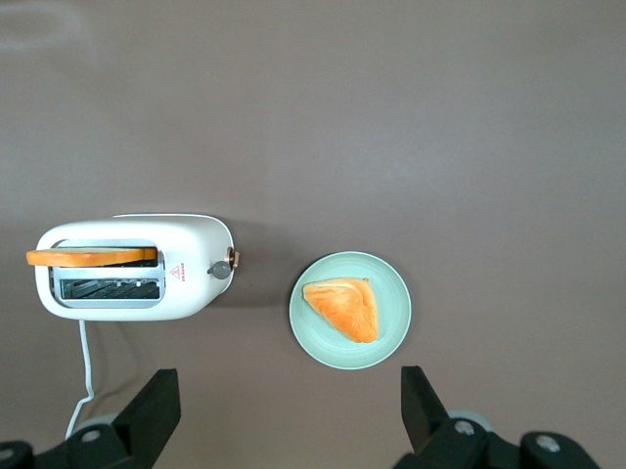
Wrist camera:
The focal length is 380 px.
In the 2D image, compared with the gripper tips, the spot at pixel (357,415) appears lower.
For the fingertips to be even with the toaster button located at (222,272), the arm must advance 13 inches.
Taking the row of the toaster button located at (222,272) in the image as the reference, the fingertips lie below it.
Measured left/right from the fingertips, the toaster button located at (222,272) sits 5 inches to the left.
